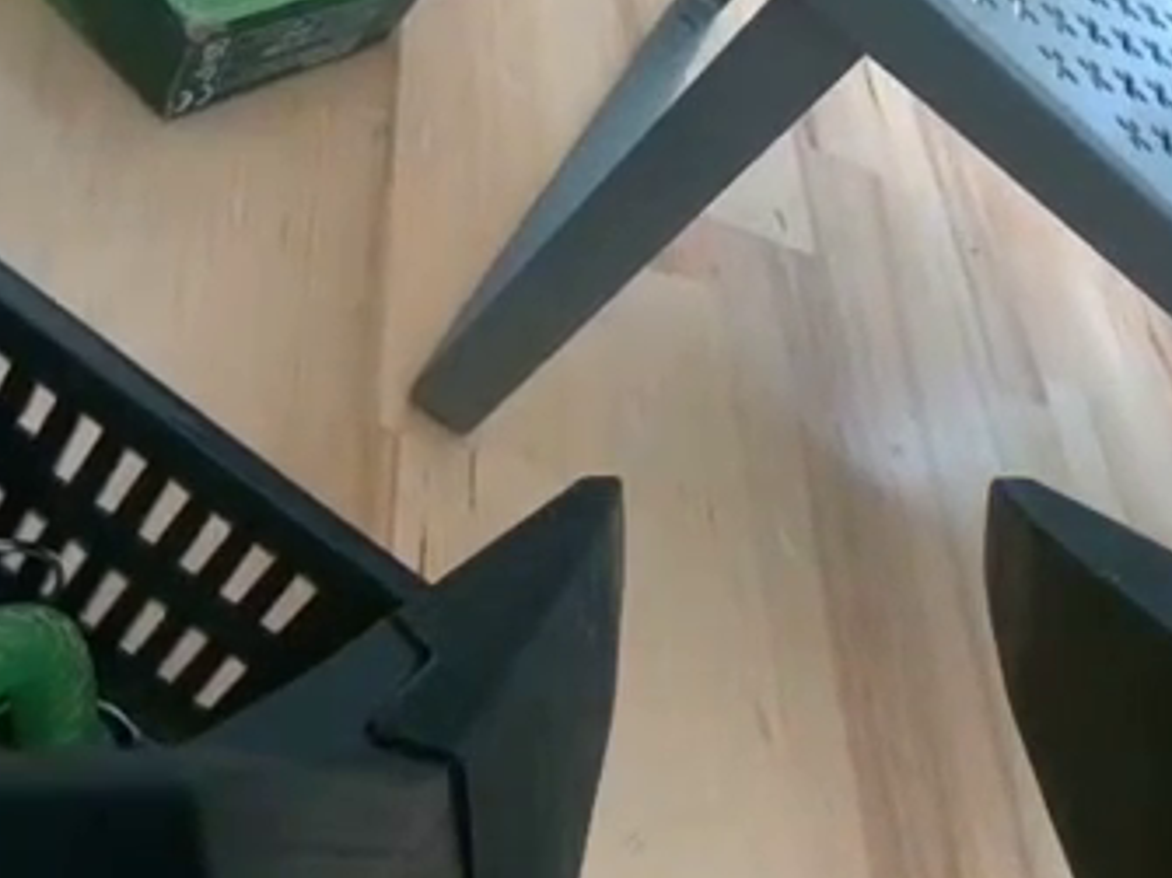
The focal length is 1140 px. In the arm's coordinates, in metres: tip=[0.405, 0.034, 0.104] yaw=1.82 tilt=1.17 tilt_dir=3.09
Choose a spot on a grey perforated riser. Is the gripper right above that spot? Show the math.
Grey perforated riser: at (1096, 19)
Going straight down, the gripper lands at: (368, 835)
Gap right in the image ≈ 0.050 m
Gap up in the image ≈ 0.103 m
Image right, in the arm's axes = (cos(yaw), sin(yaw)) = (cos(1.82), sin(1.82)) = (-0.247, 0.969)
Image up, in the arm's axes = (-sin(yaw), cos(yaw)) = (-0.969, -0.247)
Move = gap right · image right + gap up · image up = 0.050 · (-0.247, 0.969) + 0.103 · (-0.969, -0.247) = (-0.112, 0.023) m
New position = tip + move = (0.405, 0.034) + (-0.112, 0.023) = (0.293, 0.057) m
Length of the move = √((-0.112)² + 0.023²) = 0.114 m
Lined up (within 0.02 m)? 0.114 ≥ 0.02, so no
